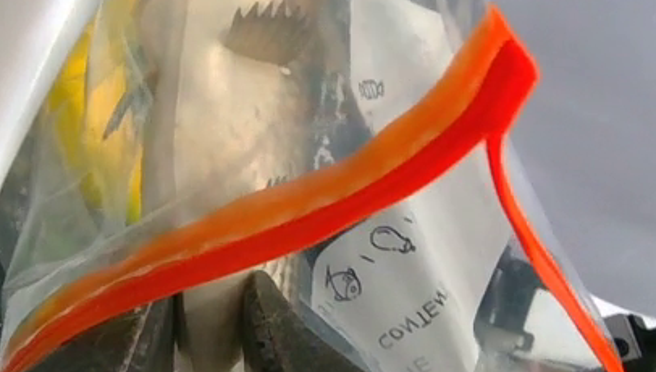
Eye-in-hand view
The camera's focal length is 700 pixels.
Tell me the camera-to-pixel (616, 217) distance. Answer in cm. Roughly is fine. 78 centimeters
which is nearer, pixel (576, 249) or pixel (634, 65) pixel (634, 65)
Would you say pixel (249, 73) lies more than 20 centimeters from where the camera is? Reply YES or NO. NO
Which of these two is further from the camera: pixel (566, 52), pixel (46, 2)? pixel (566, 52)
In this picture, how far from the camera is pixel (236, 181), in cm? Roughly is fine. 13 centimeters
